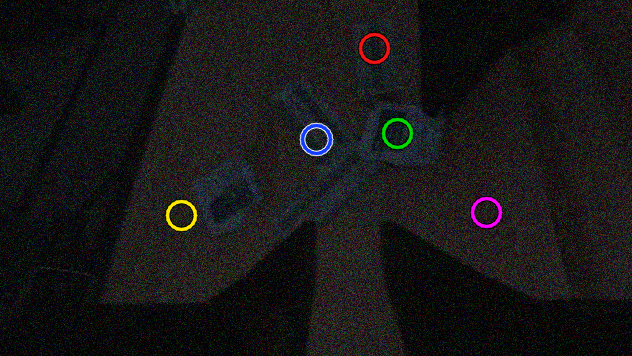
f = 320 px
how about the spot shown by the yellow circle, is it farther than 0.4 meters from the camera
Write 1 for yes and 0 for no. 0
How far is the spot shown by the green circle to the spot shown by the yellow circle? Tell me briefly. Around 0.183 meters.
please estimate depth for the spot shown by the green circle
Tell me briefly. About 0.235 meters from the camera.
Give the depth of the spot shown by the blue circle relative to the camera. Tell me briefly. It's roughly 0.253 meters from the lens.
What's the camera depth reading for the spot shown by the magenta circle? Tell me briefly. 0.201 meters.
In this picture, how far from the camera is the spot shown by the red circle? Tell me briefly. 0.278 meters from the camera.
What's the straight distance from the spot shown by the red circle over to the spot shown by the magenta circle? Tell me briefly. About 0.165 meters.
